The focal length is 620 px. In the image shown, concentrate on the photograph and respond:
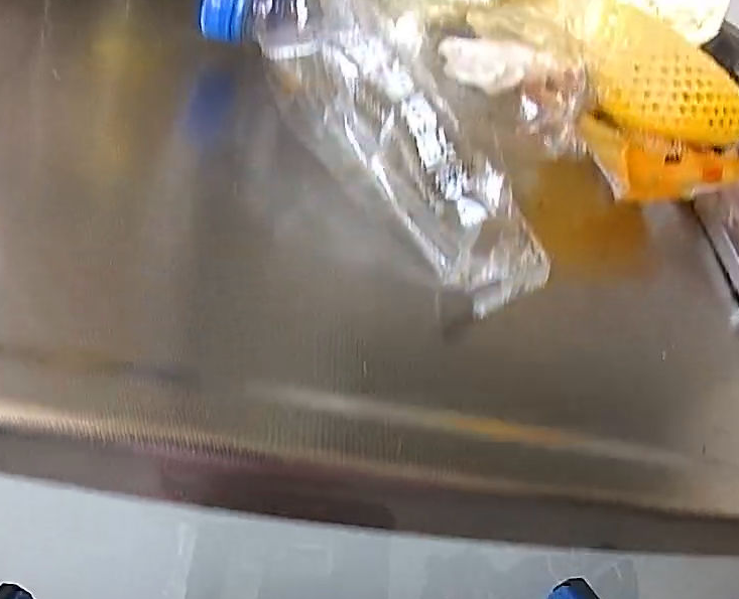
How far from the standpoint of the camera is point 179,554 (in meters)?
0.270

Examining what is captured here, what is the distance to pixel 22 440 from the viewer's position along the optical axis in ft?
0.423

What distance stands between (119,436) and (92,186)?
8.8 centimetres

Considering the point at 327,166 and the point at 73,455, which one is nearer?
the point at 73,455

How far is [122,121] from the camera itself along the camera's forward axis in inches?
8.11

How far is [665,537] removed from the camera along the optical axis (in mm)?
180

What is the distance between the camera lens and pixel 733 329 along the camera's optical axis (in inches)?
9.71

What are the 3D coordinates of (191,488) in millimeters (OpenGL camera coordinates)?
(-45, -47, -147)

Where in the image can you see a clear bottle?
(376, 117)

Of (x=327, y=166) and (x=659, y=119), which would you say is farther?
(x=659, y=119)

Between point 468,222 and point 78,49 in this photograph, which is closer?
point 468,222

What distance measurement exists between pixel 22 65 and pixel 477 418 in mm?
221

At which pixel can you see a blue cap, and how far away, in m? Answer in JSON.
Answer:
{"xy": [228, 3], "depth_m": 0.219}

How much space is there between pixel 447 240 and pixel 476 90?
62mm

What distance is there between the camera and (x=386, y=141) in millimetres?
201

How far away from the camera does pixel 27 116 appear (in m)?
0.195

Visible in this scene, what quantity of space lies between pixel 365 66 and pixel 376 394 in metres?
0.111

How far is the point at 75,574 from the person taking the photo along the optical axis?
1.015ft

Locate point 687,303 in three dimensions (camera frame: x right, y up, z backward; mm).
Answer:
(137, 4, -243)
